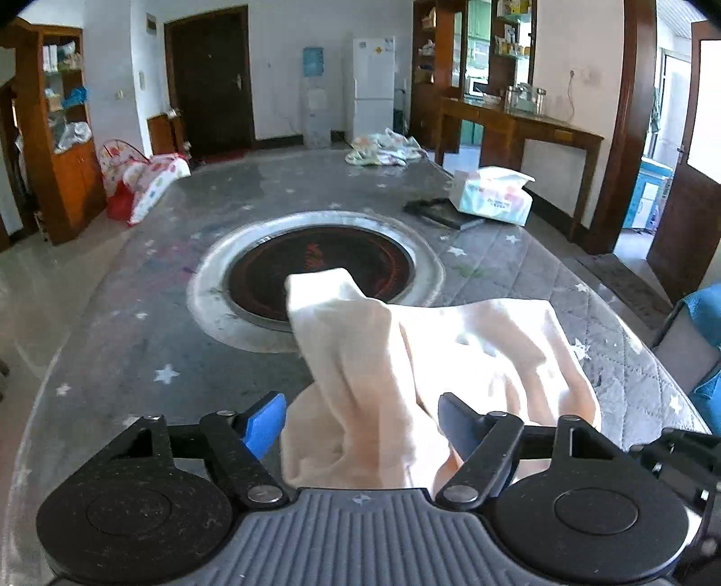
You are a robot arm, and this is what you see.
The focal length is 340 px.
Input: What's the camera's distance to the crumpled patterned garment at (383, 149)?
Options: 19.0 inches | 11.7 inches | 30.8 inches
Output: 30.8 inches
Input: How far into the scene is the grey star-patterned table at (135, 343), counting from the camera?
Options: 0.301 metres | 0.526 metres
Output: 0.301 metres
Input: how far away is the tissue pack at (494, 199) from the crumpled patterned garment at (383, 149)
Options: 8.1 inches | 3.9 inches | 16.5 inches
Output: 16.5 inches
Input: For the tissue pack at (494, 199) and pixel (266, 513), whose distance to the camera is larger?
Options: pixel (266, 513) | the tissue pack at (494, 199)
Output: the tissue pack at (494, 199)
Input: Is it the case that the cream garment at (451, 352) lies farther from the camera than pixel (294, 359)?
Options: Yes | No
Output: No
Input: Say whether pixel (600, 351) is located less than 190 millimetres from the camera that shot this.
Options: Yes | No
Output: No
